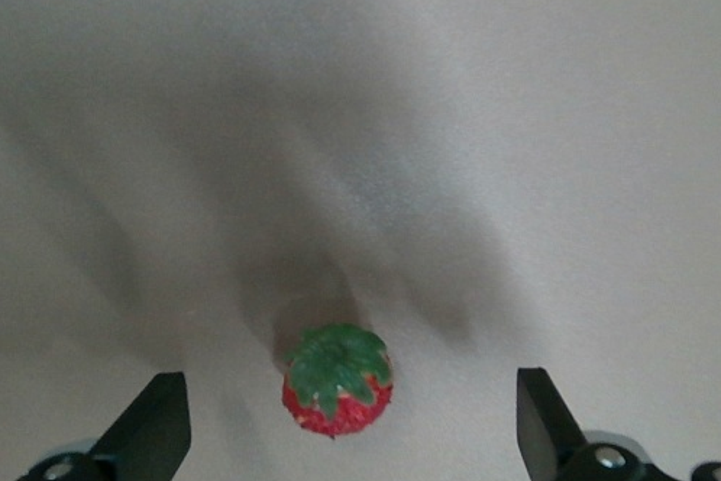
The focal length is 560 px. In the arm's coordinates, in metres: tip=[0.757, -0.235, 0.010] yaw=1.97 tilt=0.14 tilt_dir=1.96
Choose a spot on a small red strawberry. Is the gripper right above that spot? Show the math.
Small red strawberry: at (338, 384)
Spot straight below the gripper: (354, 401)
Error right in the picture ≈ -0.006 m
Error up in the picture ≈ 0.012 m
Picture right, in the arm's axes = (cos(yaw), sin(yaw)) = (cos(1.97), sin(1.97)) = (-0.389, 0.921)
Picture up, in the arm's axes = (-sin(yaw), cos(yaw)) = (-0.921, -0.389)
Move = error right * picture right + error up * picture up = -0.006 * (-0.389, 0.921) + 0.012 * (-0.921, -0.389) = (-0.009, -0.010) m
Goal = tip + move = (0.757, -0.235) + (-0.009, -0.010) = (0.748, -0.245) m
Distance to move = sqrt((-0.009)^2 + (-0.010)^2) = 0.013 m
Lined up (within 0.02 m)? 0.013 < 0.02, so yes
